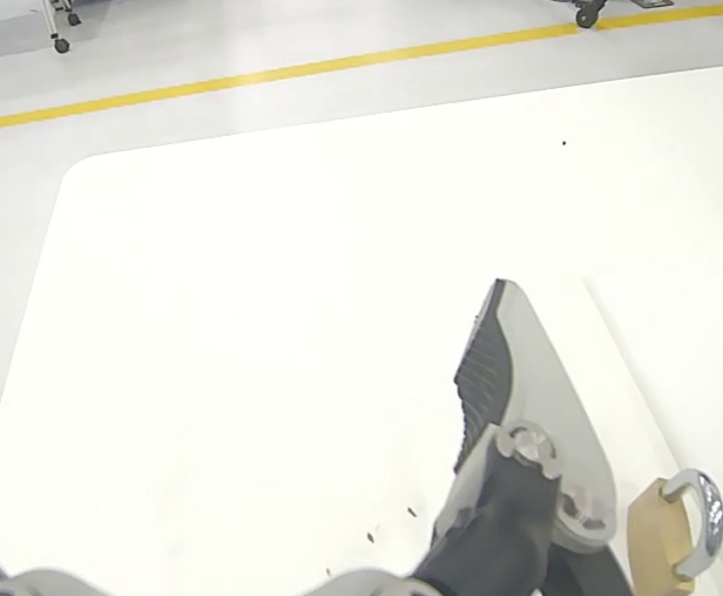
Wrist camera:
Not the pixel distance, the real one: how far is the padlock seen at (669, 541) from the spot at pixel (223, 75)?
~227.0 cm
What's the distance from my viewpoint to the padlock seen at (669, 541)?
~25.2 cm
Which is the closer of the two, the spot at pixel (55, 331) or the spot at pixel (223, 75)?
the spot at pixel (55, 331)
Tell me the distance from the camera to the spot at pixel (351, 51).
~225.7 cm
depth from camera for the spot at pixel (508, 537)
~8.2 cm
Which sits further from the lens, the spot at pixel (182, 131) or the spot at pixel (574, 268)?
the spot at pixel (182, 131)
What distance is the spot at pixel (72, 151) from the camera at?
~179.7 cm
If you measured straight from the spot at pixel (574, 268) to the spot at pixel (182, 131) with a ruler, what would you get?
~176.3 cm
